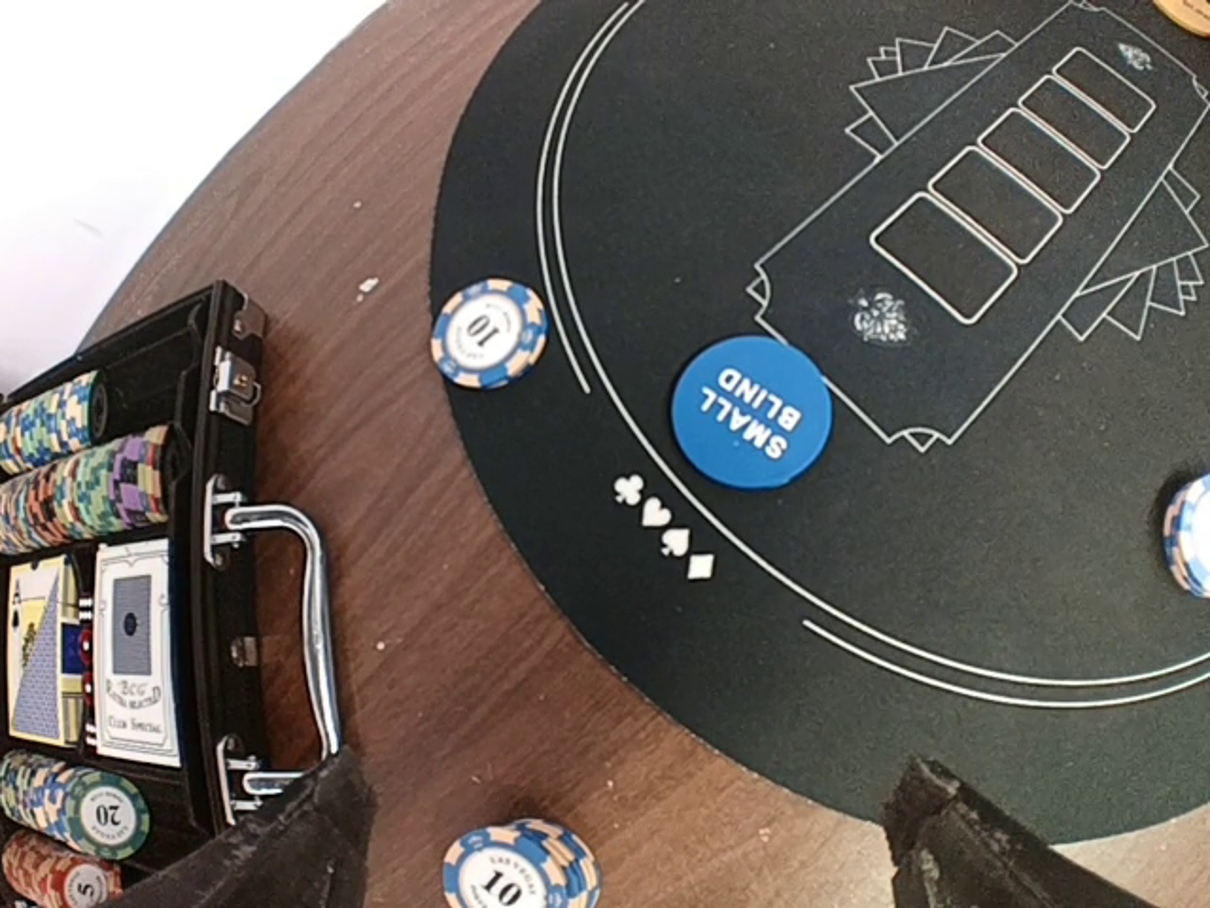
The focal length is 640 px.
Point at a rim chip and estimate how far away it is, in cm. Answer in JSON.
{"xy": [488, 331], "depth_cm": 20.9}
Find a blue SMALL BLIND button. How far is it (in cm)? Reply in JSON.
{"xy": [749, 413], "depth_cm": 18.9}
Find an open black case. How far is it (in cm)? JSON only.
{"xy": [114, 625], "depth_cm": 20.1}
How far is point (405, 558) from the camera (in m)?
0.21
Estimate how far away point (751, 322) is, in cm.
19.9
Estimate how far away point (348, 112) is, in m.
0.27
